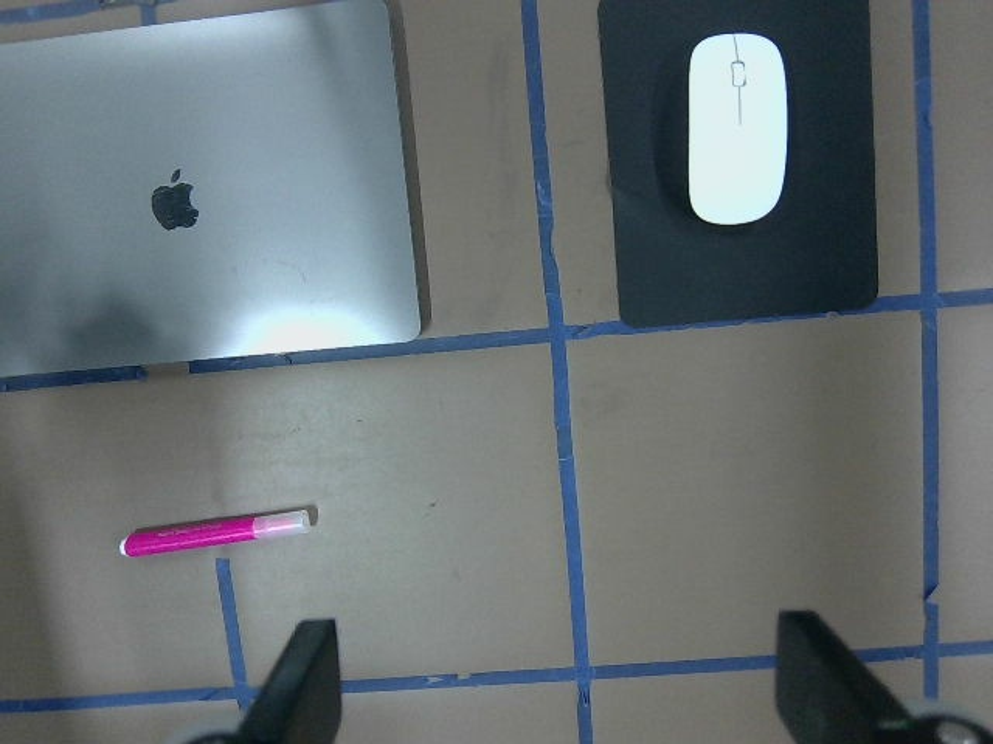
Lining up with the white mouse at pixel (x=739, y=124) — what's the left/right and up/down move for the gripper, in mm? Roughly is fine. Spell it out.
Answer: right: one hundred thirty millimetres, then up: one hundred seventy-five millimetres
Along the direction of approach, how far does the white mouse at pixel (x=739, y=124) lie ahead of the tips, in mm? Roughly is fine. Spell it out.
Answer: two hundred ninety-two millimetres
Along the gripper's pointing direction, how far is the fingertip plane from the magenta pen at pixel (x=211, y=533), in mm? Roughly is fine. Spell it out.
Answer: three hundred thirty-one millimetres
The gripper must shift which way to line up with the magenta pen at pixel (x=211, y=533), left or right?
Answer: left
